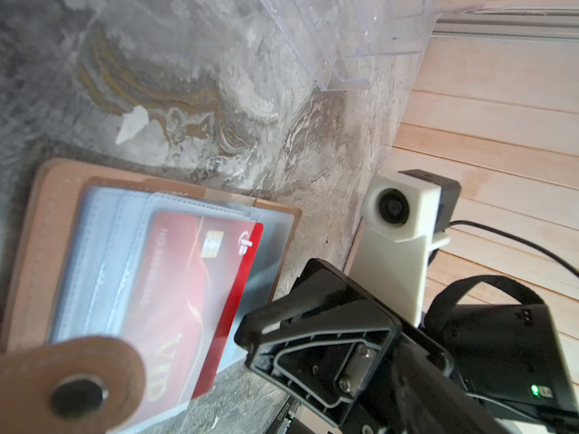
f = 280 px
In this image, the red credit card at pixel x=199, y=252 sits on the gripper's left.
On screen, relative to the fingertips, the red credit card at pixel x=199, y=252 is higher.
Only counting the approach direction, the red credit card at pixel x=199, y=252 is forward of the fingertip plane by 1.2 in.
